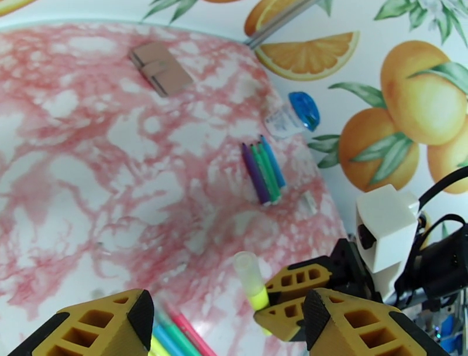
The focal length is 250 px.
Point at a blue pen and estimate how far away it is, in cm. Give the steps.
Position in the image: (280, 180)
Opposite edges: (264, 136), (283, 187)
Span in pixels = √((283 - 264)² + (187 - 136)²) = 54 px
True span ≈ 11.2 cm
Depth = focal length · true span / span in pixels = 250 · 11.2 / 54 = 51.9 cm
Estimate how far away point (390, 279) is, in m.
0.14
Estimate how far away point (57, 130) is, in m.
0.23
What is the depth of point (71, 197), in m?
0.22
